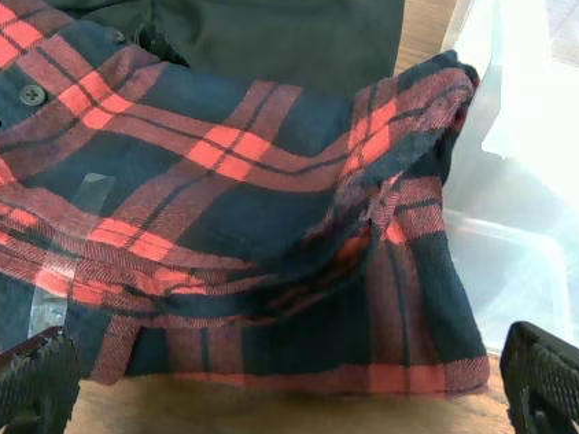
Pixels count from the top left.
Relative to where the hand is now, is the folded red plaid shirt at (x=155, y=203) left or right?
Left!

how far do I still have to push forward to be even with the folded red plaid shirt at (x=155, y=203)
The folded red plaid shirt at (x=155, y=203): 0.095 metres.

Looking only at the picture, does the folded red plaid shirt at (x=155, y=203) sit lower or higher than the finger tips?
The folded red plaid shirt at (x=155, y=203) is higher in the picture.

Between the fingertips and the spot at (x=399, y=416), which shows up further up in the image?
The fingertips are further up in the image.

